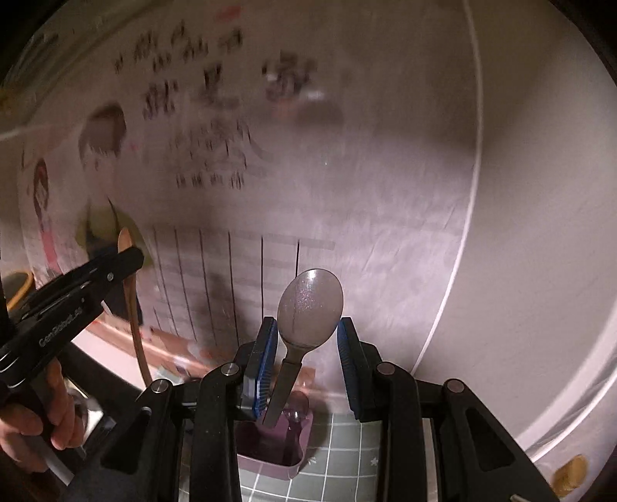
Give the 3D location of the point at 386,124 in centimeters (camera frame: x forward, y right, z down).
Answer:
(19.1, 7.6, -13.2)

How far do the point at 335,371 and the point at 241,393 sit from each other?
11.38 inches

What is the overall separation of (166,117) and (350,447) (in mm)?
534

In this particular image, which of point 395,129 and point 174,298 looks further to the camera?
point 174,298

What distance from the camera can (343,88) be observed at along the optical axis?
18.2 cm

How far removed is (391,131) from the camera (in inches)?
7.62

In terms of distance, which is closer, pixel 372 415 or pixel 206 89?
pixel 372 415

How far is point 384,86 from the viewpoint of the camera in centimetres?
17.5

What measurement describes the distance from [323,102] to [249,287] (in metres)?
0.226

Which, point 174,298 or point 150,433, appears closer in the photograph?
point 150,433

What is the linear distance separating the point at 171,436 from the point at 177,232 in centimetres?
27.3

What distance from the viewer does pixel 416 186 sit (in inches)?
8.29

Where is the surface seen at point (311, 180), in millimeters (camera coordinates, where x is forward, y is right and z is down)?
(225, 4, -81)

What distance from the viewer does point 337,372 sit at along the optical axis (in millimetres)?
326

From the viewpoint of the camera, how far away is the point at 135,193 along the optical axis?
0.258 metres

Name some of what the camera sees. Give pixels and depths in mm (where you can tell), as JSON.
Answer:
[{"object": "green checked mat", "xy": [347, 463], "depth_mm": 263}, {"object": "metal spoon", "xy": [309, 309]}, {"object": "purple holder", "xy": [270, 448], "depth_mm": 235}]

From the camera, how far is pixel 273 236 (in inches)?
10.05

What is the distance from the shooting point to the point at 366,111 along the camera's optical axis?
0.621ft
